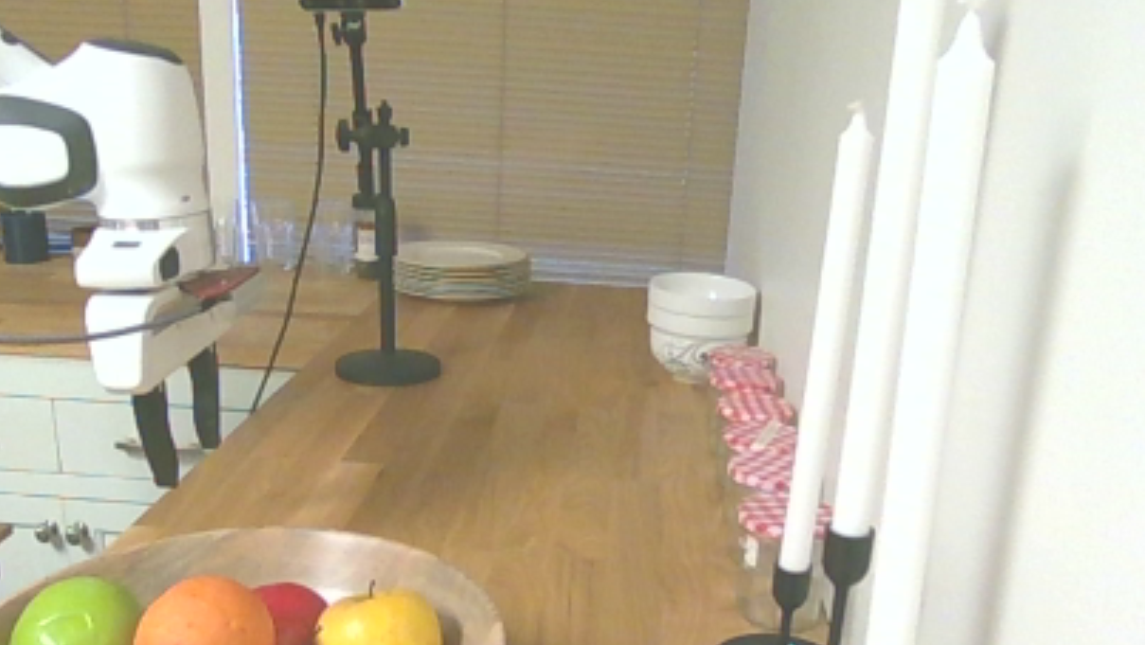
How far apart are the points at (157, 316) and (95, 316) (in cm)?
5.2
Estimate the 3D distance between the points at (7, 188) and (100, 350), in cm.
14.2
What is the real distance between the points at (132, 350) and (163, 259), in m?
0.073
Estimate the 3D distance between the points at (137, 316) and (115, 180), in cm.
11.2
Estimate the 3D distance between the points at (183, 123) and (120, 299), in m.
0.145
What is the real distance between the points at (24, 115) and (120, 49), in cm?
8.6
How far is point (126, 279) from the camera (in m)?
0.827
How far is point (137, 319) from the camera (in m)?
0.829
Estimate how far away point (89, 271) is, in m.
0.829
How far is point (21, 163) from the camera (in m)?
0.833
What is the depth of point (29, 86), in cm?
83.8
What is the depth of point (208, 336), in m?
0.964
